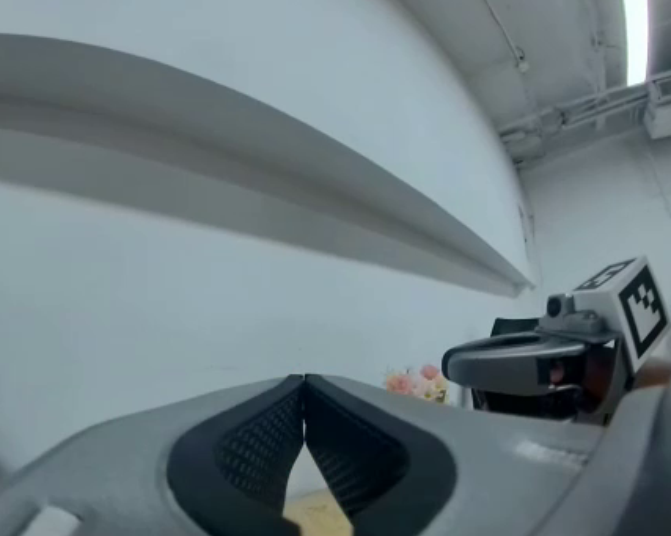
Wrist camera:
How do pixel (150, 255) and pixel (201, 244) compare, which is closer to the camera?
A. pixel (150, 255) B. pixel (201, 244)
A
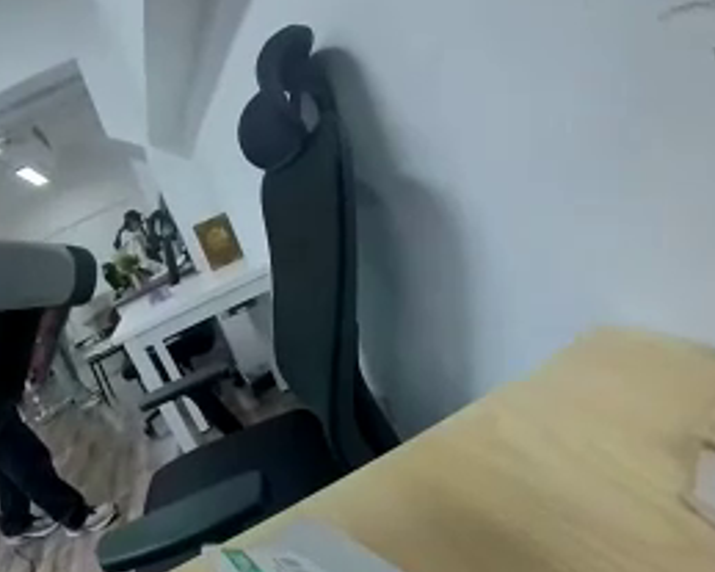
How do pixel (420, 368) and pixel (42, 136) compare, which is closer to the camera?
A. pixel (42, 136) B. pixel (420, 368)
B
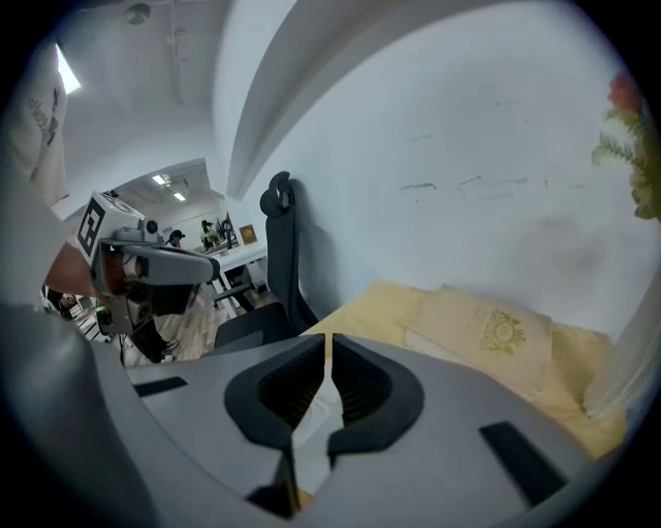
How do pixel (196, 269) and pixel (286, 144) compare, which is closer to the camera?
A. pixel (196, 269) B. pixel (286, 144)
A
